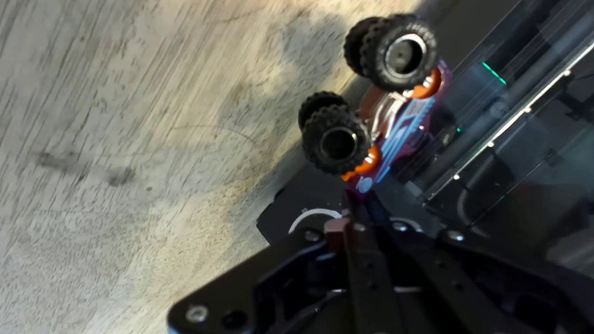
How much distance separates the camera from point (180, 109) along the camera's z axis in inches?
6.44

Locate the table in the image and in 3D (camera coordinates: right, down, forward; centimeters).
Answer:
[116,116], at (-7.9, -2.3, 14.7)

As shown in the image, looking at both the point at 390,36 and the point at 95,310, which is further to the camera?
the point at 95,310

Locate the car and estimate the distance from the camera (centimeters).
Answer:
[403,128], 13.9 centimeters

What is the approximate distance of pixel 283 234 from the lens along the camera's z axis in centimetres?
22.2

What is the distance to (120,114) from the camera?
0.485 feet

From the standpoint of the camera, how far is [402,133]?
5.52 inches

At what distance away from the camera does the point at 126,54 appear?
0.132m

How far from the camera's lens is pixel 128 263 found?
0.735ft

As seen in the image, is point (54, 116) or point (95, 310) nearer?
point (54, 116)

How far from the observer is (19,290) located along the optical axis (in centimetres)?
18.4

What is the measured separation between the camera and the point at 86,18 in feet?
0.379

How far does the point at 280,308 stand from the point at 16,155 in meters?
0.119

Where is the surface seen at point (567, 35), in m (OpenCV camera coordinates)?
(0.136, -0.068, 0.173)

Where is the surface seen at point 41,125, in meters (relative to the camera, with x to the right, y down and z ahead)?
(-0.099, -0.017, 0.131)

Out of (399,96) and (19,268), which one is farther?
(19,268)

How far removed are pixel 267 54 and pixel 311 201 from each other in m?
0.096

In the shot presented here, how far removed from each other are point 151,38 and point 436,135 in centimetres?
15.5

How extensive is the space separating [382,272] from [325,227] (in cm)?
4.5
